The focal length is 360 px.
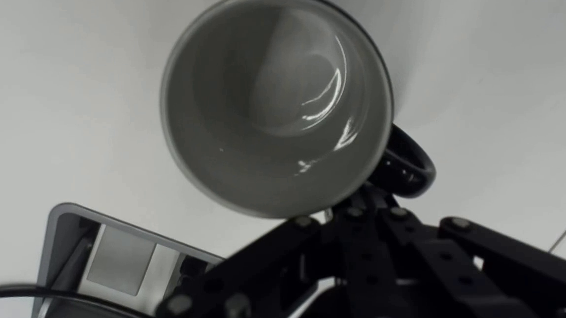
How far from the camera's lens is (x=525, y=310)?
77 millimetres

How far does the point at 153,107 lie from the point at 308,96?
99 mm

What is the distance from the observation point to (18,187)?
26.3 cm

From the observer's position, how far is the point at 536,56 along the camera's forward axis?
202mm

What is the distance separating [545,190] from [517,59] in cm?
9.1

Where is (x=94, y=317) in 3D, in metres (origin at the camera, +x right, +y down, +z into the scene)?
(-0.153, 0.129, 0.298)

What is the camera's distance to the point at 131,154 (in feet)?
0.806

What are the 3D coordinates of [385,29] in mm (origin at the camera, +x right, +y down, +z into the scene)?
(58, -73, 203)

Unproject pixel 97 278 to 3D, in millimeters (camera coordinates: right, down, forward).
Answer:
(-153, 99, 301)

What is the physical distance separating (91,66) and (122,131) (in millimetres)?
44

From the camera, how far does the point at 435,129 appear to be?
0.223 metres

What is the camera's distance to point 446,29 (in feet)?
0.657

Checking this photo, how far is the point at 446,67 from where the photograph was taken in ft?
0.682

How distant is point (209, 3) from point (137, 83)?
6.8cm

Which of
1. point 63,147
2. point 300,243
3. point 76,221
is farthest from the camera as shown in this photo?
point 76,221

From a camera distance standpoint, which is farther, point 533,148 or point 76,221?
point 76,221

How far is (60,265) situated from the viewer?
0.291 m

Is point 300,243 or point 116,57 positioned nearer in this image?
point 300,243

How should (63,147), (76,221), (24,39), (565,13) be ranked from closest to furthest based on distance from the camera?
(565,13)
(24,39)
(63,147)
(76,221)

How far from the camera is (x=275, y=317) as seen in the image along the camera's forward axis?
0.103 metres

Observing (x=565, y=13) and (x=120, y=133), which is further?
(x=120, y=133)

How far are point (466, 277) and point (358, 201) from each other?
56 millimetres

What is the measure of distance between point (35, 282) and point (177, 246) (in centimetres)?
13.0
